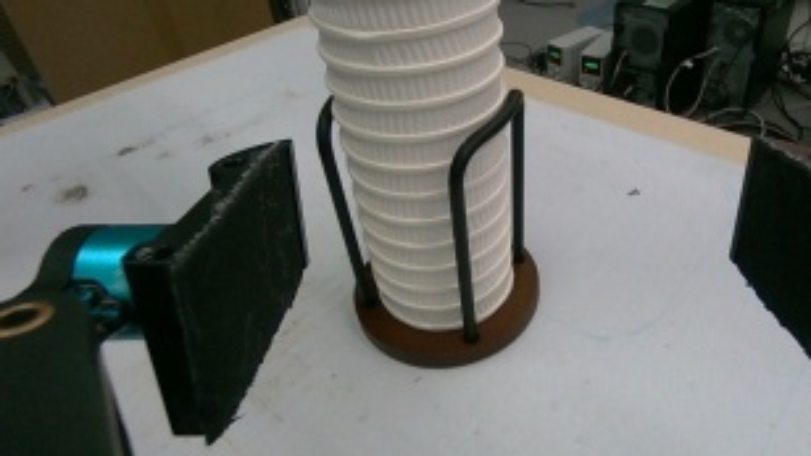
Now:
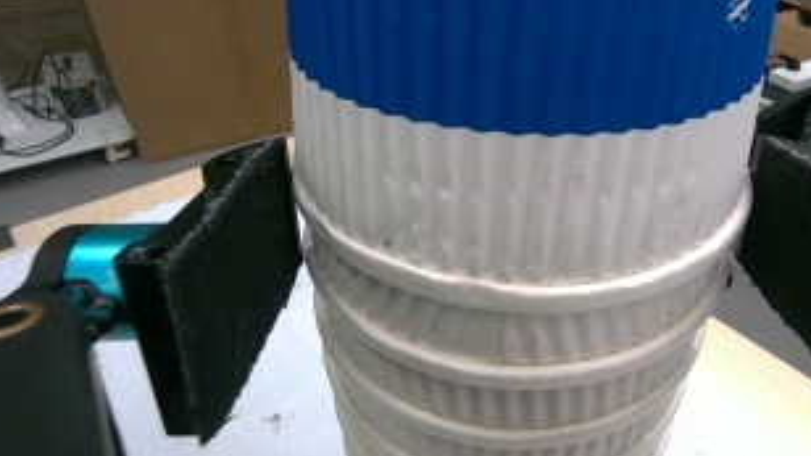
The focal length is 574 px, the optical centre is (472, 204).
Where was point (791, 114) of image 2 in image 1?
[697, 7]
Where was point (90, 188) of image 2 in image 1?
hidden
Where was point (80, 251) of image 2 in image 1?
on the gripper
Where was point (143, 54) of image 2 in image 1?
[64, 37]
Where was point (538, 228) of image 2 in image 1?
out of view
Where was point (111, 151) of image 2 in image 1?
hidden
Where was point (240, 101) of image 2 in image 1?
hidden
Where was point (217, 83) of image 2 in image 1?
[146, 60]
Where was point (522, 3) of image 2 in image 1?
out of view
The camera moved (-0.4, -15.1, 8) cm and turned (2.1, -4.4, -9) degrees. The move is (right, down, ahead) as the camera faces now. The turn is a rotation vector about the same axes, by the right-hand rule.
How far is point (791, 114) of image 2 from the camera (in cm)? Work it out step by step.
Same point in image 1: (697, 7)
Lens distortion: small
Corrected for the turn = (697, 7) rotated by (-2.1, 4.4, 9) degrees = (774, 65)
Disparity in y = 65 - 114 = -49 px
Pixels from centre = 65 - 204 = -139 px
Depth = (focal length * move down - pixels from centre * move ahead) / disparity = (574 * (-15.1) - (-139) * 8) / (-49) = (-8667.4 - (-1112)) / (-49) = -7555.4 / (-49) = 154.2 cm
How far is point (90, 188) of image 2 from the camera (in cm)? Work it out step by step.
Same point in image 1: hidden, so can't triangulate
Depth: about 171.3 cm
